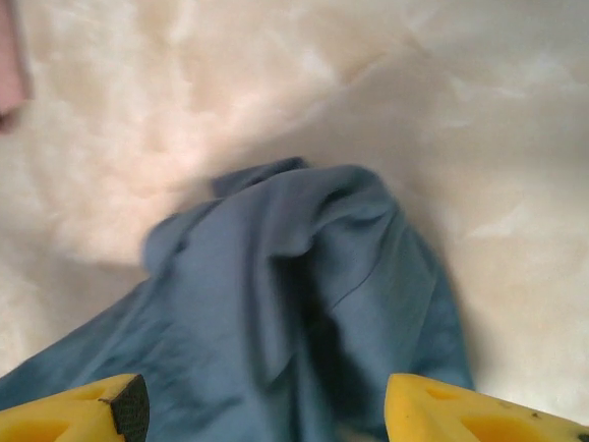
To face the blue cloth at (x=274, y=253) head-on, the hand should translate 3 mm to the right and 14 mm up.
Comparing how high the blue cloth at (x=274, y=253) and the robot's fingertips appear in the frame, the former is higher.
